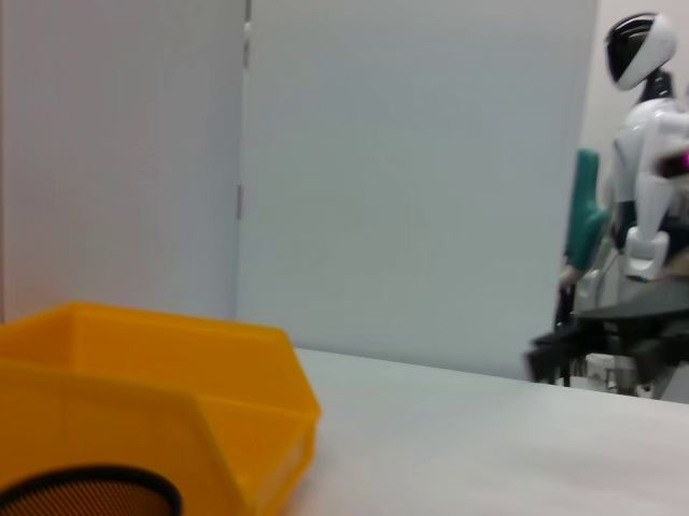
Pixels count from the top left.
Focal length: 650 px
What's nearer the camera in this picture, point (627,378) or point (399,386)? point (399,386)
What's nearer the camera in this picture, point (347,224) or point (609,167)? point (347,224)
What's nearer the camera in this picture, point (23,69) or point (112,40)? point (23,69)
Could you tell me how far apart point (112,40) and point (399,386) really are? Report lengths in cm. ~44.6 cm
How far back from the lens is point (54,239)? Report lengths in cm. ~50.6 cm
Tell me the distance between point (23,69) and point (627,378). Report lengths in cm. ~171.3 cm
